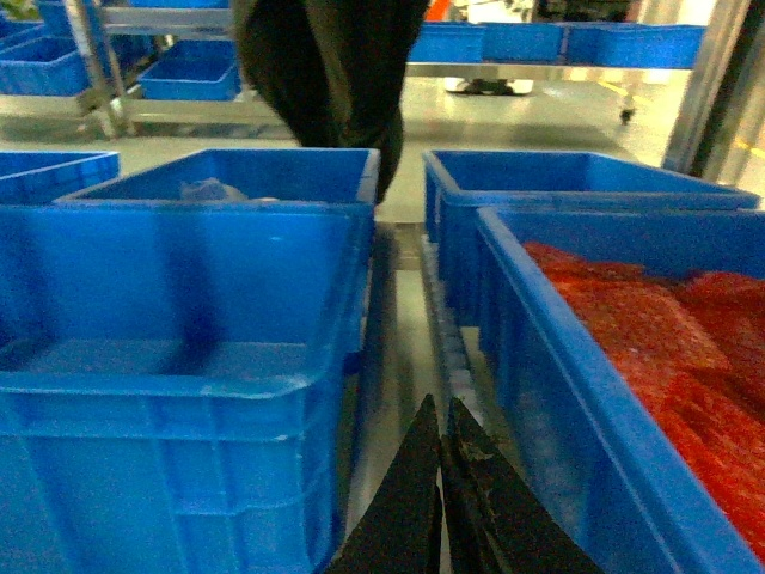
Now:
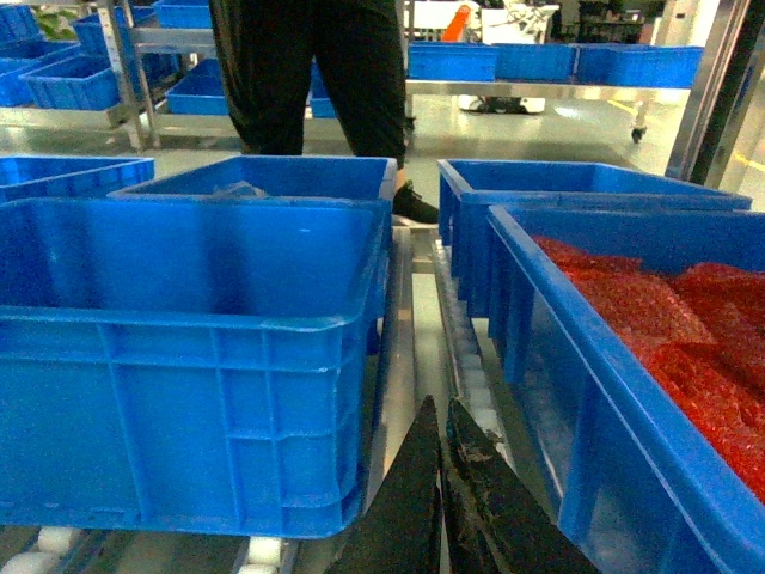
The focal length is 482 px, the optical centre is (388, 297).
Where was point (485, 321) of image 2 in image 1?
[475, 331]
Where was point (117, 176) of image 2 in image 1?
[76, 173]
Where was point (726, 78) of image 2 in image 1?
[731, 59]
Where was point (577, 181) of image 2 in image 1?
[571, 175]
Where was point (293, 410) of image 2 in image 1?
[249, 482]
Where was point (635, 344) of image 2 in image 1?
[641, 373]
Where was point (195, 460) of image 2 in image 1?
[136, 538]
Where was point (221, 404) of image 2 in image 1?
[161, 480]
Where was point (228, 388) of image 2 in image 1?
[169, 459]
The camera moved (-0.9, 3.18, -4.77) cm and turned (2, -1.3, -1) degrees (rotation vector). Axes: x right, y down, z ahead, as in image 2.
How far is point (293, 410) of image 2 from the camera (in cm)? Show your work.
Same point in image 1: (249, 482)
Lens distortion: small
Without the rotation = (249, 482) rotated by (-2, 1.3, 1) degrees = (256, 498)
Disparity in y = 498 - 410 = 88 px
Pixels from centre = 498 - 297 = 201 px
Depth = (focal length * move down - pixels from centre * move ahead) / disparity = (482 * 3.18 - 201 * (-4.77)) / 88 = (1532.76 - (-958.77)) / 88 = 2491.53 / 88 = 28.3 cm
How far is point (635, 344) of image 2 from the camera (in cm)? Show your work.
Same point in image 1: (641, 373)
Lens distortion: small
Without the rotation = (641, 373) rotated by (-2, 1.3, 1) degrees = (655, 396)
Disparity in y = 396 - 344 = 52 px
Pixels from centre = 396 - 297 = 99 px
Depth = (focal length * move down - pixels from centre * move ahead) / disparity = (482 * 3.18 - 99 * (-4.77)) / 52 = (1532.76 - (-472.23)) / 52 = 2004.99 / 52 = 38.6 cm
